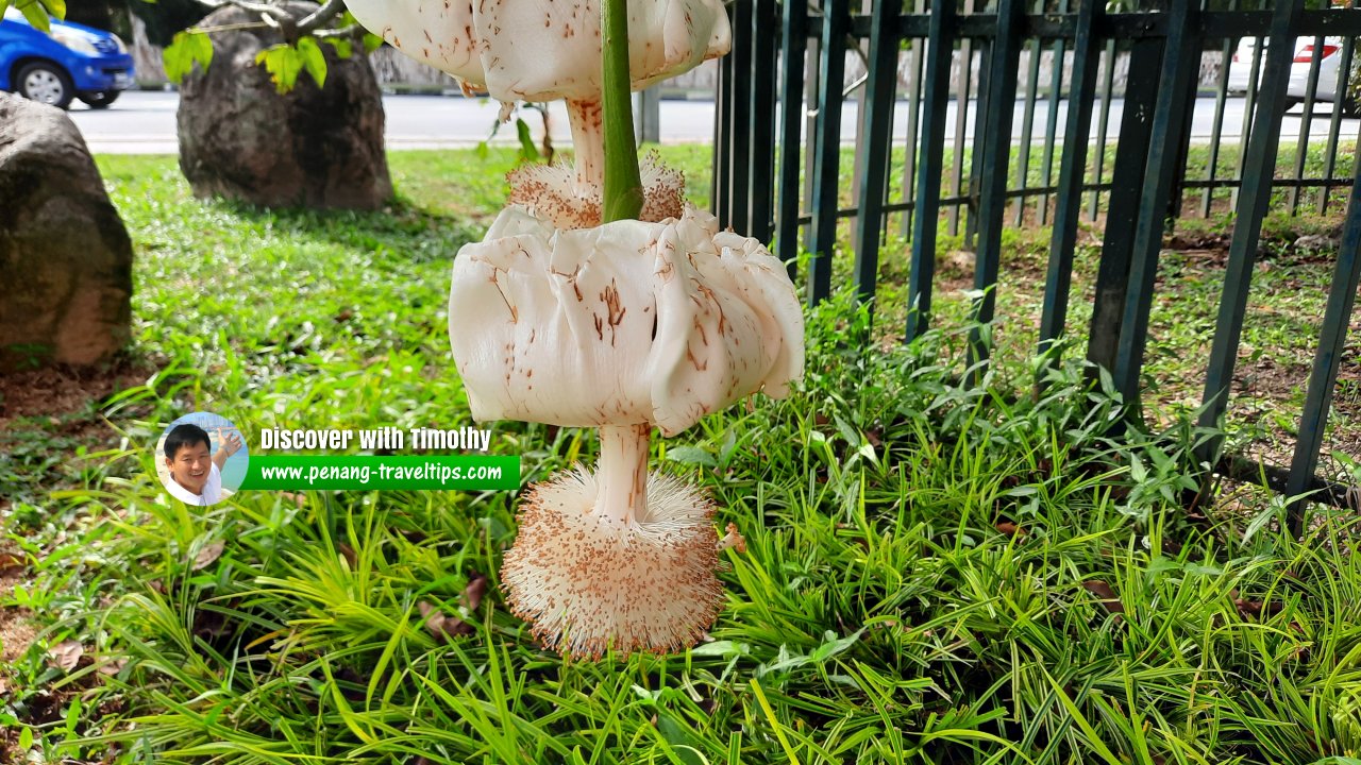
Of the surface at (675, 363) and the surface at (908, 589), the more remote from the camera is the surface at (908, 589).
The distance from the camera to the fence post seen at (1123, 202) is 3.73 m.
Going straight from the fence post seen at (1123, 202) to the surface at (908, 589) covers 1.63 m.
